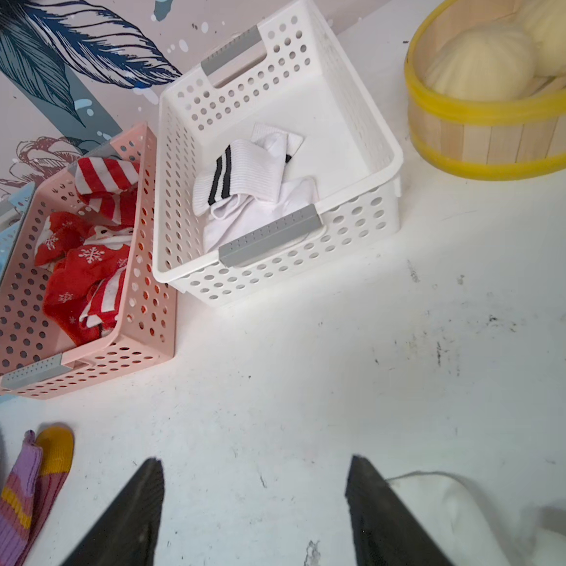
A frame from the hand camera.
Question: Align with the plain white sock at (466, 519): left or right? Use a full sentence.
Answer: The plain white sock at (466, 519) is positioned to the gripper's right.

